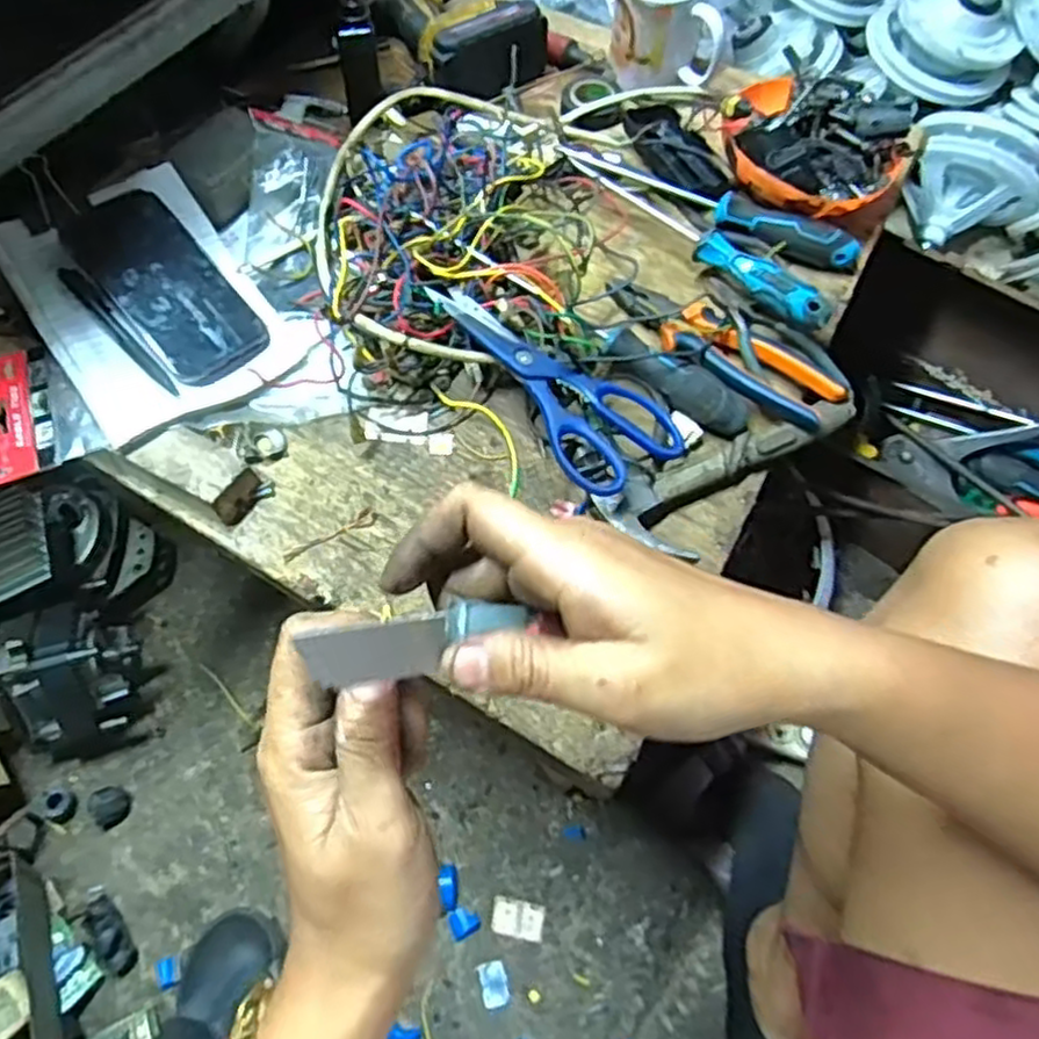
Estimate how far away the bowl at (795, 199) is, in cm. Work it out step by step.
Edge pixels: (723, 104), (895, 203)
Physical size across the line of sight ≈ 16.5 cm
Size in pixels = √((895 - 723)² + (203 - 104)²) = 198 px
Focal length ≈ 810 px
Depth = focal length · physical size / size in pixels = 810 · 16.5 / 198 = 67.5 cm
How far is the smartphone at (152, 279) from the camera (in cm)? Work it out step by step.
Edge pixels: (86, 205), (227, 377)
Physical size across the line of sight ≈ 16.7 cm
Size in pixels = √((227 - 86)² + (377 - 205)²) = 222 px
Depth = focal length · physical size / size in pixels = 810 · 16.7 / 222 = 60.9 cm
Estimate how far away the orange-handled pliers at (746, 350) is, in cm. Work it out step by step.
Edge pixels: (631, 284), (834, 404)
Physical size across the line of sight ≈ 17.7 cm
Size in pixels = √((834 - 631)² + (404 - 284)²) = 236 px
Depth = focal length · physical size / size in pixels = 810 · 17.7 / 236 = 60.8 cm
